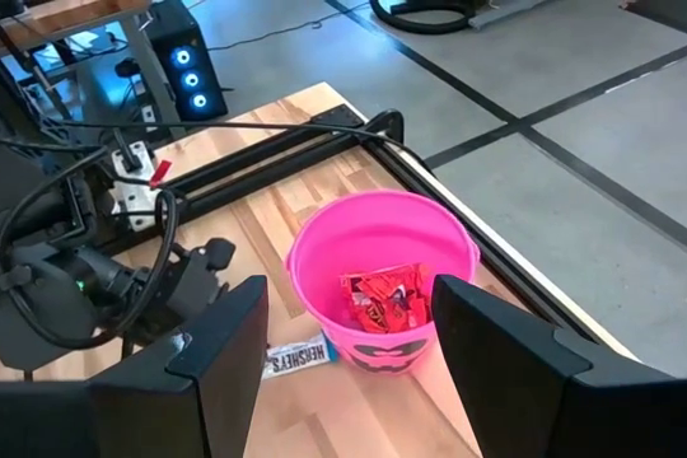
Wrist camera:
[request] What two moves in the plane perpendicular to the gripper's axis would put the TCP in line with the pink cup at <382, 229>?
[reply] Right by 4.7 centimetres and down by 8.9 centimetres
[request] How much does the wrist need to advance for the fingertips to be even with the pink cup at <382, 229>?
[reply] About 28.2 centimetres
